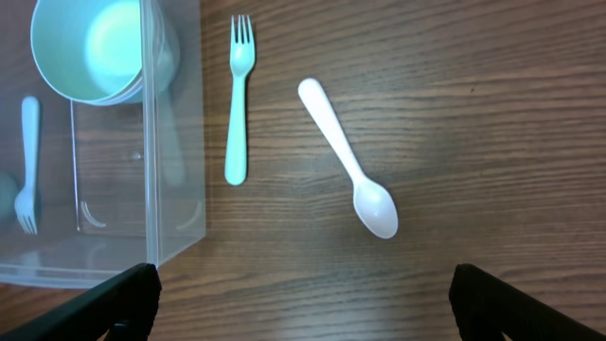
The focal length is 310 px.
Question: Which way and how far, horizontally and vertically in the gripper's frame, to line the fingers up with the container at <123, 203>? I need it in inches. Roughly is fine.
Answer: left: 8 in; down: 4 in

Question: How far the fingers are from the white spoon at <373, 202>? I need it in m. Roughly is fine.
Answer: 0.19 m

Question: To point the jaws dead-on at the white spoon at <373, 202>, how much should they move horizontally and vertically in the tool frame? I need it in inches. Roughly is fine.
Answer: right: 2 in; down: 3 in

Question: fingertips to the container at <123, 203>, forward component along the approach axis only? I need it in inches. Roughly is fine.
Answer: 8 in

